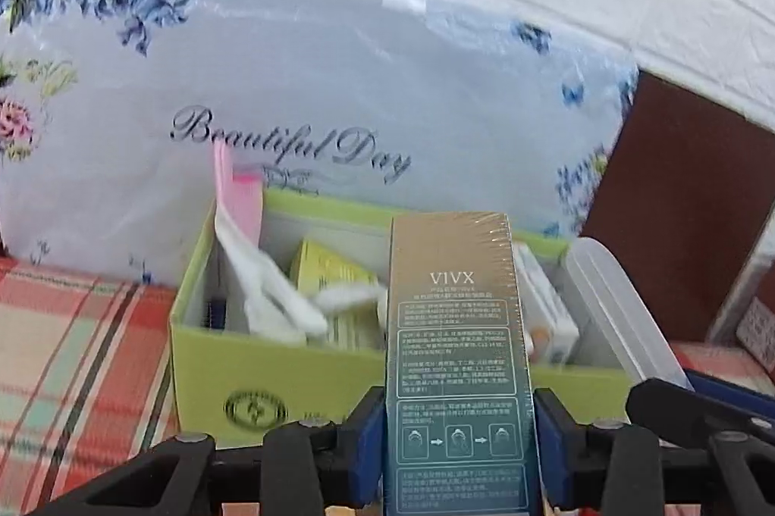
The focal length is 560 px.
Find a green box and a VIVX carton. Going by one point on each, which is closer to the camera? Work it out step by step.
Green box: at (288, 386), depth ≈ 28.4 cm
VIVX carton: at (455, 356), depth ≈ 14.0 cm
Depths: 14.0 < 28.4
Answer: VIVX carton
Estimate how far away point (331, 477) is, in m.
0.102
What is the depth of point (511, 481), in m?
0.117
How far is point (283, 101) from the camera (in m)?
0.359
